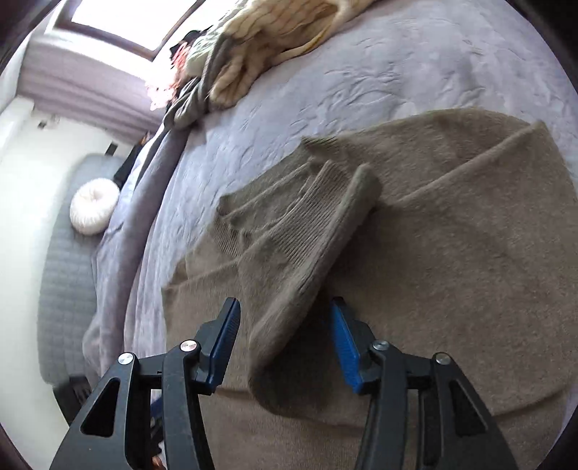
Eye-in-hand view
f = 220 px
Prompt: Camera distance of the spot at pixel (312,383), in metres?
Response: ~0.126 metres

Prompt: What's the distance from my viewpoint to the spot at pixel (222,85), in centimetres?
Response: ~30.8 centimetres

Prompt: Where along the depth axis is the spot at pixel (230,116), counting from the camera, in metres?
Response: ~0.329 metres

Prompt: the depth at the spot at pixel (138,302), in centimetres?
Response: ~45.5 centimetres

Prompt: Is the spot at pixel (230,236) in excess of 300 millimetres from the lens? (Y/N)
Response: N

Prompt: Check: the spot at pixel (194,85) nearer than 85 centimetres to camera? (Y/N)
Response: Y

